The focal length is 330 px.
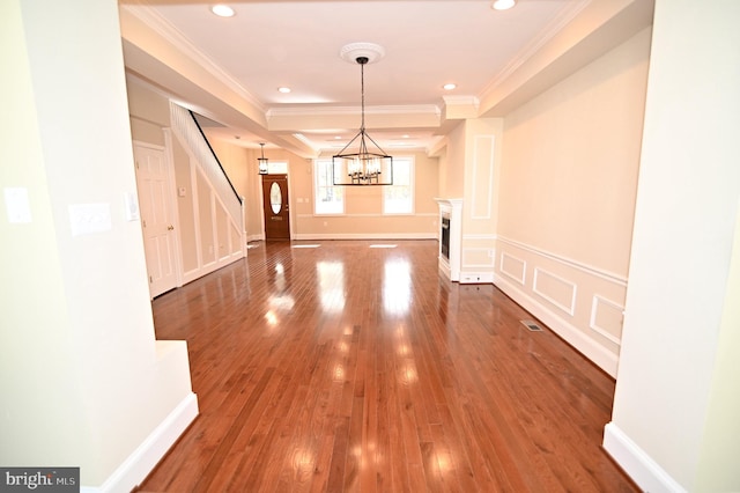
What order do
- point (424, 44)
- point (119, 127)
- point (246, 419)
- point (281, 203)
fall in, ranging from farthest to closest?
point (281, 203)
point (424, 44)
point (246, 419)
point (119, 127)

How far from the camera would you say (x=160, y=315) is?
13.0ft

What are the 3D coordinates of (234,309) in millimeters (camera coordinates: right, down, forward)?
(-1723, 799, 4164)

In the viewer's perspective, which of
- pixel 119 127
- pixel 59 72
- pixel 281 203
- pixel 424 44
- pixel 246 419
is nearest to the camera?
pixel 59 72

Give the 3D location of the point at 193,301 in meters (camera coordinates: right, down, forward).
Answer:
(-2.41, 0.75, 4.48)

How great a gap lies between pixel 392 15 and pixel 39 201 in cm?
256

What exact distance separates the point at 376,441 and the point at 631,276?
1625 mm

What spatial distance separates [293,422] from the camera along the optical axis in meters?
2.06

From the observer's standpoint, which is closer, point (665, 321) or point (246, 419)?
point (665, 321)

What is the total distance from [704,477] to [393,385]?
1629 mm

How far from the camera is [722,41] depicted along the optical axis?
3.99ft

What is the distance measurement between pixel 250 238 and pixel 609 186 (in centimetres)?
930

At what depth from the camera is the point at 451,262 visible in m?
5.39

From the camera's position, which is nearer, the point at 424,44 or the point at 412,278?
the point at 424,44

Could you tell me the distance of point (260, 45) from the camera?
121 inches

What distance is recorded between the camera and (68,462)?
4.63 feet

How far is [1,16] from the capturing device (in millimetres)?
1141

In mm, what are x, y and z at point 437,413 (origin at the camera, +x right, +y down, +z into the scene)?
(439, 1084, 2131)

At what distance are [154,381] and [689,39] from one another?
294 cm

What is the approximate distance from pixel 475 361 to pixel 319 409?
138cm

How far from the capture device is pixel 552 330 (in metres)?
3.40

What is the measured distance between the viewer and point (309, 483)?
63.9 inches
